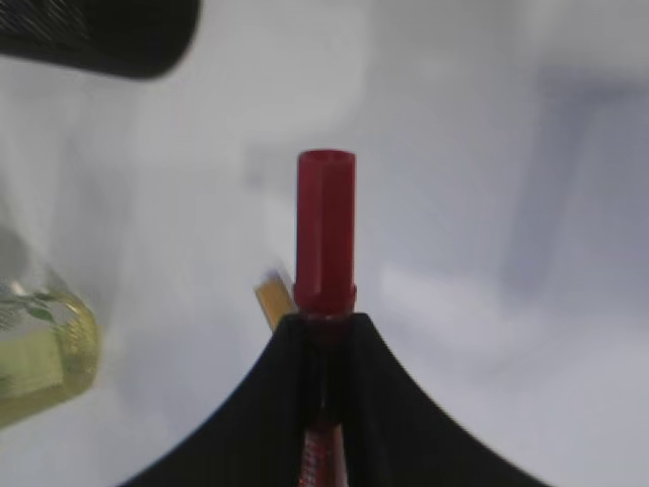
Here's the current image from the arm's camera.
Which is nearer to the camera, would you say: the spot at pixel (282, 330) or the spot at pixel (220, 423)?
spot at pixel (220, 423)
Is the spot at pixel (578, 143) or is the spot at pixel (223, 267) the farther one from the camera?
spot at pixel (223, 267)
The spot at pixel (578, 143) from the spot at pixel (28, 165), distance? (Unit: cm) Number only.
32.9
